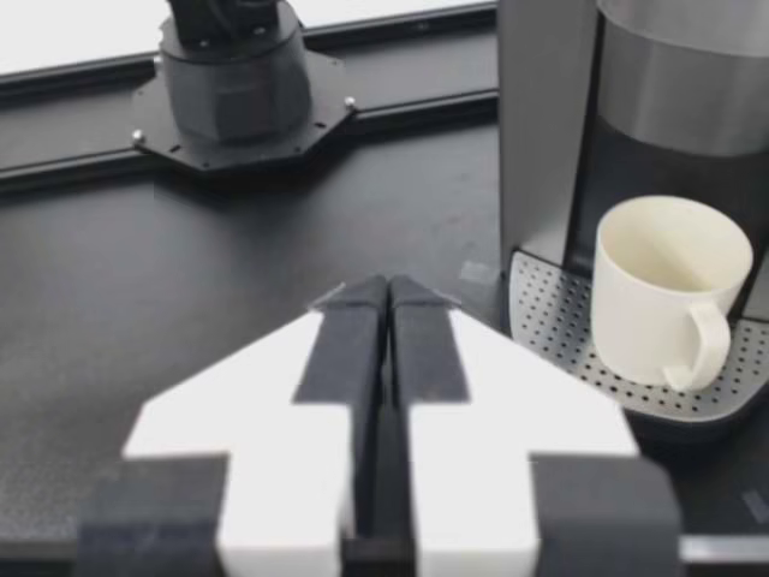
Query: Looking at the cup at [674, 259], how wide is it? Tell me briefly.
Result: I'd say 0.071 metres.
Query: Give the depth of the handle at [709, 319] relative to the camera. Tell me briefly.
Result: Somewhere near 0.382 metres.
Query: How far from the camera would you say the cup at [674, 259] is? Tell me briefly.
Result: I'd estimate 0.449 metres.
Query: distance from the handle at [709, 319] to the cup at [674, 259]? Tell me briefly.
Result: Approximately 0.075 metres.
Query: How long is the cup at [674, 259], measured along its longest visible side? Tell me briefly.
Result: I'd say 0.107 metres.
